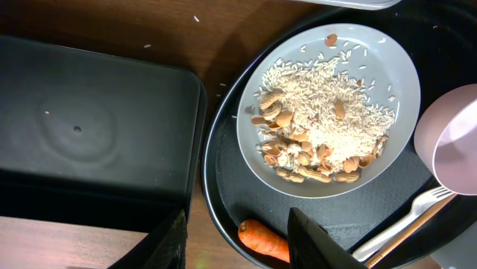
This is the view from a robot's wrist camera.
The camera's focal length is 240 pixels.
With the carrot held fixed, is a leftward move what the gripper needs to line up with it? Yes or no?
No
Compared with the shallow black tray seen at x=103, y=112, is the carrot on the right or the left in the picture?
right
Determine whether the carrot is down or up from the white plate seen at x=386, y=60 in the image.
down
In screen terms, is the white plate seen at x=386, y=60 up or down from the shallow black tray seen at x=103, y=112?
up
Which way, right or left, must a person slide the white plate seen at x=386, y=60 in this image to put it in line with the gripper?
left
